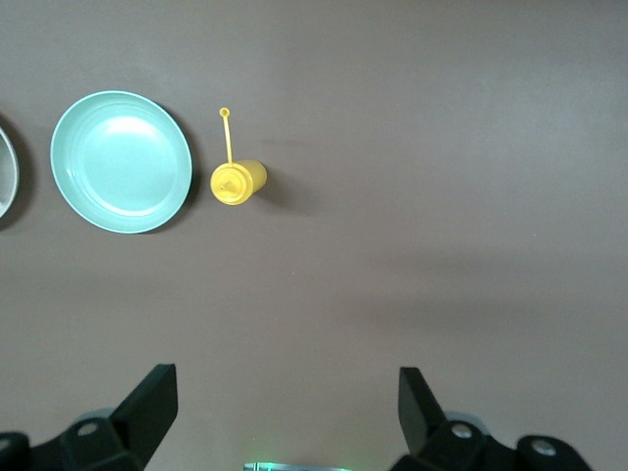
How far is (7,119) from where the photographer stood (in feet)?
1.784

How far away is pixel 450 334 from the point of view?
62.4cm

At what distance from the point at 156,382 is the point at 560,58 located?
0.644 meters

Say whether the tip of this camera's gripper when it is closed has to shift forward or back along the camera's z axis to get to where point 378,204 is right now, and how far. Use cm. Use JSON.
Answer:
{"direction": "forward", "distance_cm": 41.1}

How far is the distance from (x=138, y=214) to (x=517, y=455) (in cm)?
57.3

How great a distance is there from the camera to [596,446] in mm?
674

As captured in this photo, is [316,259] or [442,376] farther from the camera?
[442,376]

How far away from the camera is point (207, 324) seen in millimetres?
617

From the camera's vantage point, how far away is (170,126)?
1.741 ft

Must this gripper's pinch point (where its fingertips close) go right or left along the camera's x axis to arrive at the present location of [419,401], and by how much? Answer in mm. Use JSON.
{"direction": "right", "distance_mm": 43}

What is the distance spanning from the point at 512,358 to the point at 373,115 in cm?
46.3

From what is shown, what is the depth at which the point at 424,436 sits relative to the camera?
114 mm

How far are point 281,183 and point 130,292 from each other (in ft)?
0.980

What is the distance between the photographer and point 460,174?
56.7cm

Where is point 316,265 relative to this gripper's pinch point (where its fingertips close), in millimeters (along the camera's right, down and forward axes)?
(11, -16, 432)

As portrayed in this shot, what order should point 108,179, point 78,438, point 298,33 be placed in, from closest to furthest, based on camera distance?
point 78,438, point 298,33, point 108,179

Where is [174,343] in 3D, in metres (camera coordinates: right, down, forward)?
(-0.235, 0.176, 0.624)

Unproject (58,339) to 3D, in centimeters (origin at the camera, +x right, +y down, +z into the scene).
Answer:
(-42.6, 16.8, 62.0)

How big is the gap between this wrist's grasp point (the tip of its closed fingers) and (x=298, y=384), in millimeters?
515

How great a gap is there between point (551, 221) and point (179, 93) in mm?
591

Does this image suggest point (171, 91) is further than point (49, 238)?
No

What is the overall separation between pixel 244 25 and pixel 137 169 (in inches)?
10.06

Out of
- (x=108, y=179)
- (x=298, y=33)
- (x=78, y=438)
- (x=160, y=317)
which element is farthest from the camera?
(x=160, y=317)

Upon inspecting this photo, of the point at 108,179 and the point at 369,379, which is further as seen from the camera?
the point at 369,379

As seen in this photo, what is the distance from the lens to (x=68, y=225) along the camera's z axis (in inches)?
22.78

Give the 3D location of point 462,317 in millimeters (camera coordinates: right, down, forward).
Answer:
(238, 131, 618)

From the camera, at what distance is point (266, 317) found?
0.615 metres
